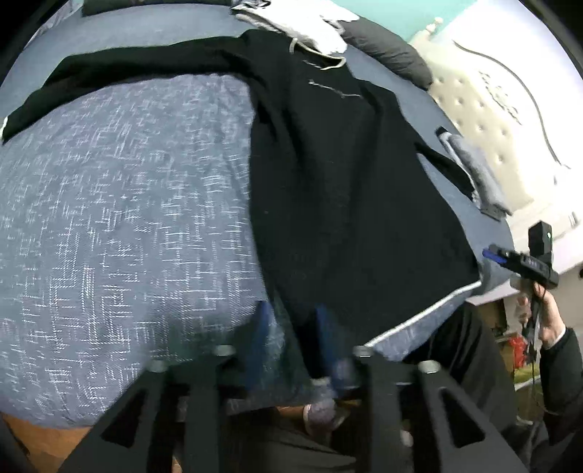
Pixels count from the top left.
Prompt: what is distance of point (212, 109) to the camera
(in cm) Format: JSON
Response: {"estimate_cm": 21.9}

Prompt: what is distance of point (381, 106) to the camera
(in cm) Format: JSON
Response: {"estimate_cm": 40.8}

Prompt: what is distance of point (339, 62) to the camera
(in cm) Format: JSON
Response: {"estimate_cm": 41.9}

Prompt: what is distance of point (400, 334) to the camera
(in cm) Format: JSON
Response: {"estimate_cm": 20.7}

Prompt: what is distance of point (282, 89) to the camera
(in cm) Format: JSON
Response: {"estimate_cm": 28.0}

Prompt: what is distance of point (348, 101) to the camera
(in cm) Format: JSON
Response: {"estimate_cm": 35.9}

